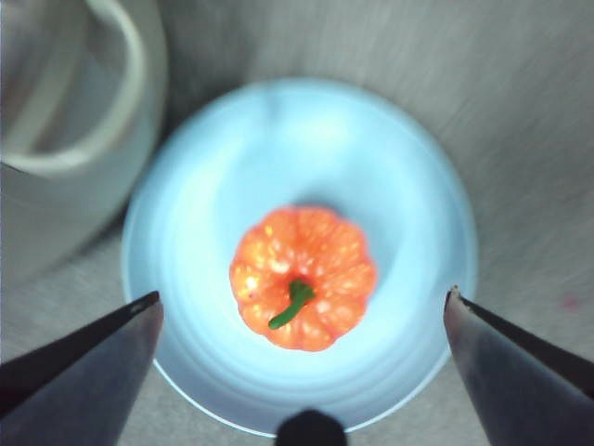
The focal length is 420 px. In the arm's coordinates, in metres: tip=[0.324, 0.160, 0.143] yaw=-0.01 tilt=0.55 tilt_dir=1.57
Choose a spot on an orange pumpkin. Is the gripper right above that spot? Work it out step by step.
Orange pumpkin: at (303, 277)
Spot straight below the gripper: (303, 301)
Error right in the picture ~ 0.000 m
Error up in the picture ~ 0.011 m
Picture right, in the arm's axes = (cos(yaw), sin(yaw)) = (cos(-0.01), sin(-0.01)) = (1.000, -0.010)
Picture up, in the arm's axes = (-sin(yaw), cos(yaw)) = (0.010, 1.000)
Move = error right * picture right + error up * picture up = 0.000 * (1.000, -0.010) + 0.011 * (0.010, 1.000) = (0.000, 0.011) m
Goal = tip + move = (0.324, 0.160) + (0.000, 0.011) = (0.324, 0.171) m
Length of the move = sqrt(0.000**2 + 0.011**2) = 0.011 m
Lined up (within 0.02 m)? 0.011 < 0.02, so yes
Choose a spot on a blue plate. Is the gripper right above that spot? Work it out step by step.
Blue plate: at (213, 166)
Spot straight below the gripper: (303, 301)
Error right in the picture ~ -0.058 m
Error up in the picture ~ 0.082 m
Picture right, in the arm's axes = (cos(yaw), sin(yaw)) = (cos(-0.01), sin(-0.01)) = (1.000, -0.010)
Picture up, in the arm's axes = (-sin(yaw), cos(yaw)) = (0.010, 1.000)
Move = error right * picture right + error up * picture up = -0.058 * (1.000, -0.010) + 0.082 * (0.010, 1.000) = (-0.057, 0.083) m
Goal = tip + move = (0.324, 0.160) + (-0.057, 0.083) = (0.267, 0.243) m
Length of the move = sqrt((-0.057)**2 + 0.083**2) = 0.101 m
Lined up (within 0.02 m)? 0.101 >= 0.02, so no
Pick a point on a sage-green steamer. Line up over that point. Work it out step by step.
Sage-green steamer: at (57, 111)
Spot straight below the gripper: (303, 301)
Error right in the picture ~ -0.094 m
Error up in the picture ~ 0.069 m
Picture right, in the arm's axes = (cos(yaw), sin(yaw)) = (cos(-0.01), sin(-0.01)) = (1.000, -0.010)
Picture up, in the arm's axes = (-sin(yaw), cos(yaw)) = (0.010, 1.000)
Move = error right * picture right + error up * picture up = -0.094 * (1.000, -0.010) + 0.069 * (0.010, 1.000) = (-0.093, 0.070) m
Goal = tip + move = (0.324, 0.160) + (-0.093, 0.070) = (0.231, 0.230) m
Length of the move = sqrt((-0.093)**2 + 0.070**2) = 0.116 m
Lined up already (within 0.02 m)? 0.116 >= 0.02, so no
